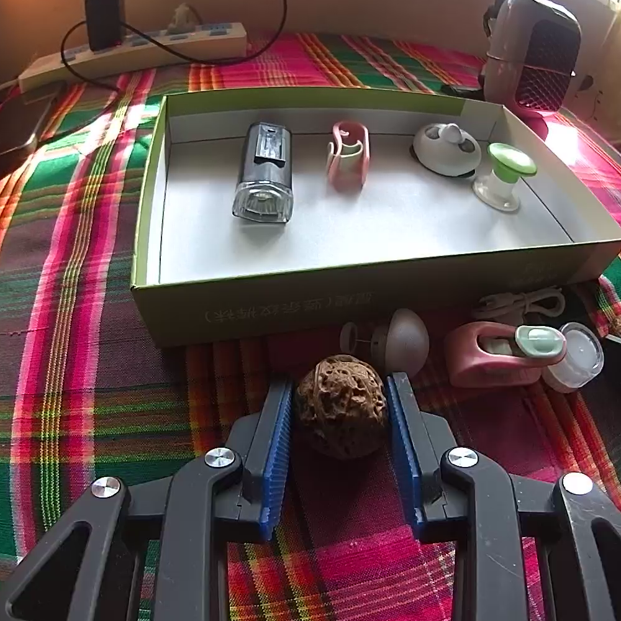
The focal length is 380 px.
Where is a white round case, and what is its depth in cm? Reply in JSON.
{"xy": [448, 146], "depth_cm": 22.3}
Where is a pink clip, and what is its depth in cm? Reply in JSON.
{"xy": [347, 156], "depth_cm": 20.1}
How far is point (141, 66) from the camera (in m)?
0.30
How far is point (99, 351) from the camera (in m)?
0.13
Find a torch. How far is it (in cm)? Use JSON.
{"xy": [264, 174], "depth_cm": 16.7}
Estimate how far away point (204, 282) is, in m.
0.11
